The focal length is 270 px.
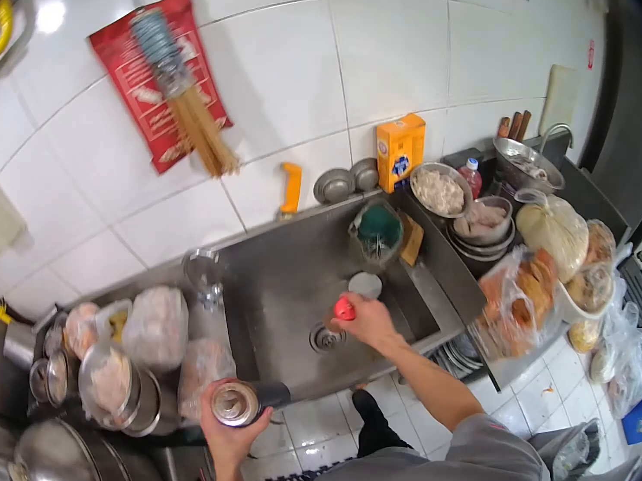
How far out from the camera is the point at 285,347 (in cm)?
80.1

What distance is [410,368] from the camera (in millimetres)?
409

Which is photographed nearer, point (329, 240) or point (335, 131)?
point (335, 131)

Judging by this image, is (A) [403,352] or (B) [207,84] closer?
(B) [207,84]

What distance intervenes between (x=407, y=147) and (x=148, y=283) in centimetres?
76.7

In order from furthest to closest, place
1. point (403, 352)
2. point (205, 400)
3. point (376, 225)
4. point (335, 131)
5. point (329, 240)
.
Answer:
point (329, 240) → point (376, 225) → point (335, 131) → point (403, 352) → point (205, 400)

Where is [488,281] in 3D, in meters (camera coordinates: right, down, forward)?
(0.378, 0.090, 0.512)

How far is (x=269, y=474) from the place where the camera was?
0.945m

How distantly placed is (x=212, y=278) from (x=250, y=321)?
0.860ft

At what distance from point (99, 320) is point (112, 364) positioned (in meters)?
0.189

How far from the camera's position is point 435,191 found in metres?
0.604

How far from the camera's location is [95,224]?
0.460 meters

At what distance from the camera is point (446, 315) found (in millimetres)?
583

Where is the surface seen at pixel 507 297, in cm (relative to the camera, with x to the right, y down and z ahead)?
(37.3, 11.0, 42.7)

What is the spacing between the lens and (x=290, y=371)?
0.756 meters

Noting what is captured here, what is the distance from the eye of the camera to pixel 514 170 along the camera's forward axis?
58.1cm

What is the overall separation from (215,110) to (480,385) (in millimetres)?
1367

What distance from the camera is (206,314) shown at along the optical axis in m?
0.675

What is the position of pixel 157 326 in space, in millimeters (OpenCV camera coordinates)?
(-365, 197, 501)

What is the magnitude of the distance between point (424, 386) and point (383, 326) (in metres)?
0.138

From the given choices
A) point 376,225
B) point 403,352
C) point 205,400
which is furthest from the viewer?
point 376,225

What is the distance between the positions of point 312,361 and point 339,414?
0.644m

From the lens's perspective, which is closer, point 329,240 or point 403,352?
point 403,352
